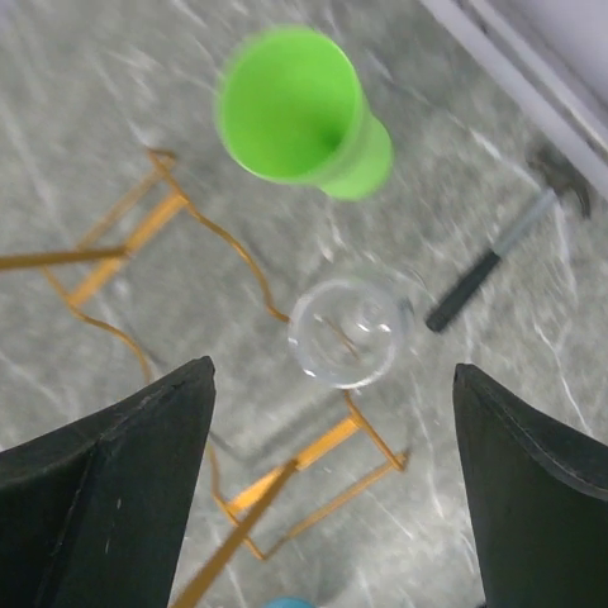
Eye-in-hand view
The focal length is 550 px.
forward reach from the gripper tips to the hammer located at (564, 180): 27 cm
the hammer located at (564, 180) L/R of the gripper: right
